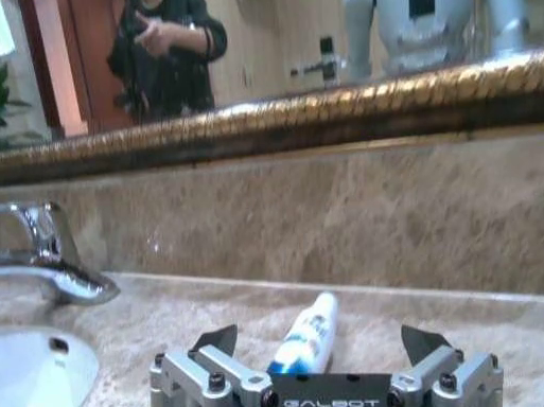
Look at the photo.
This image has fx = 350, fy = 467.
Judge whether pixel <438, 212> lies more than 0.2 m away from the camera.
yes
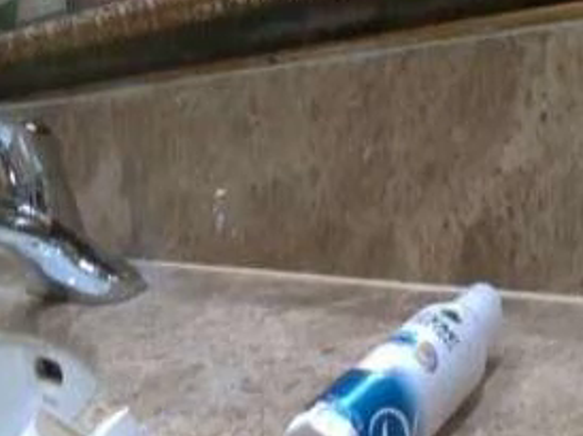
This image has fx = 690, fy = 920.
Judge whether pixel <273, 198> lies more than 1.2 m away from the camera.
no
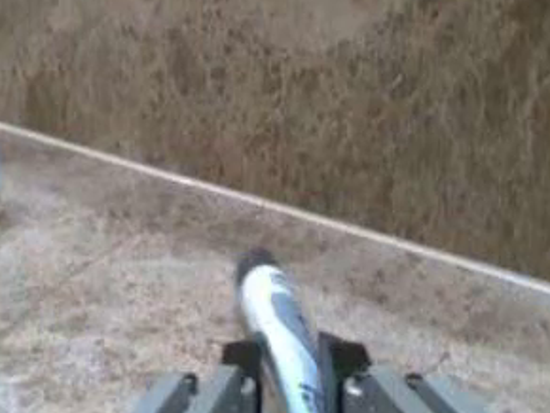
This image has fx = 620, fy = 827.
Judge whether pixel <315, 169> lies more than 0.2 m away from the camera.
yes
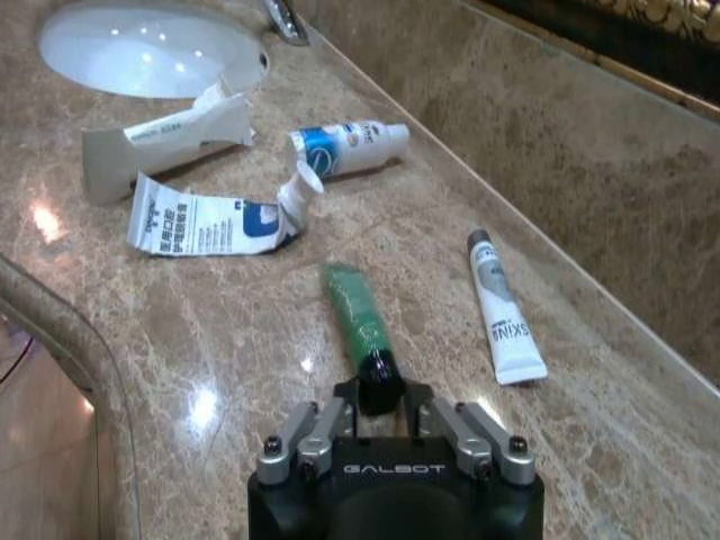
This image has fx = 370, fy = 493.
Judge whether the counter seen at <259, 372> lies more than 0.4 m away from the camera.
no
